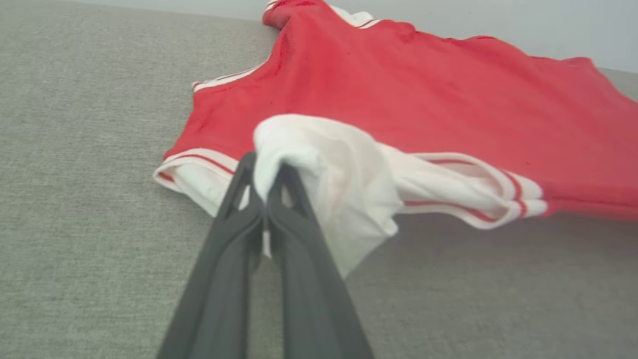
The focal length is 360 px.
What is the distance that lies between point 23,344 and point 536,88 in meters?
0.430

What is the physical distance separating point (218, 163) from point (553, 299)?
0.191 meters

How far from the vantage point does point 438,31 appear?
0.595 meters

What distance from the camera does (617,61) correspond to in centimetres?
72.0

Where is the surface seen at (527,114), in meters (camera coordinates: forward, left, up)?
(0.321, -0.179, 0.057)

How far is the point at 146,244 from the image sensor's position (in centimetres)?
16.9

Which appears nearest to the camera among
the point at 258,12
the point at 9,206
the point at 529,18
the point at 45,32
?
the point at 9,206

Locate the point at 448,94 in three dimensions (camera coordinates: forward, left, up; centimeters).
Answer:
(30.5, -10.7, 7.1)

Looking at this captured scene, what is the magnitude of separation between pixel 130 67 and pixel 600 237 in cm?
34.1

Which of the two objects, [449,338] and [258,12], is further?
[258,12]

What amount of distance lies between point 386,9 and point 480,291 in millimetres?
474

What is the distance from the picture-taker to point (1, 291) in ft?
0.460

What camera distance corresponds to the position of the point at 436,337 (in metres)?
0.180

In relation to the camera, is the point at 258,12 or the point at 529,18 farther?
the point at 529,18

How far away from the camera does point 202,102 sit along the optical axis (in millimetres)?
236

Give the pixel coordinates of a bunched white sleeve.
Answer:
(343, 176)

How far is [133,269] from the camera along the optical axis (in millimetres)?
161

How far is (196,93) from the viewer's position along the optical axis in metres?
0.244
